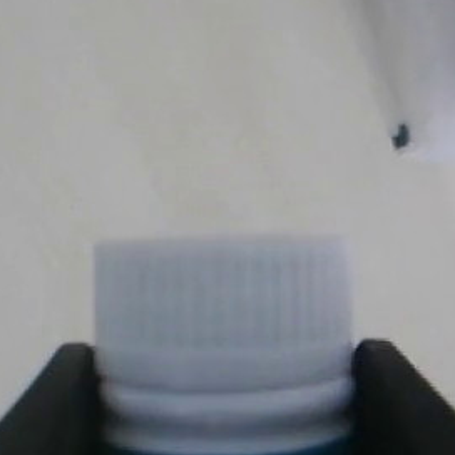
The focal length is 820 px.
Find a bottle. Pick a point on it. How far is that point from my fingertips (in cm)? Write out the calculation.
Where the fingertips would meet: pixel (222, 401), depth ≈ 12.0 cm
Bottle: pixel (223, 335), depth ≈ 9.9 cm
Ahead = object depth − fingertip depth = 9.9 − 12.0 = -2.1 cm
Right of the fingertips ≈ 0.0 cm
Down from the fingertips ≈ -1.4 cm
Total distance = √(ahead² + right² + down²) = √((-2.1)² + 0.0² + (-1.4)²) = 2.5 cm
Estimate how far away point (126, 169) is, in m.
0.268
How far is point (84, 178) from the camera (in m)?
0.263
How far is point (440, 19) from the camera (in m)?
0.267
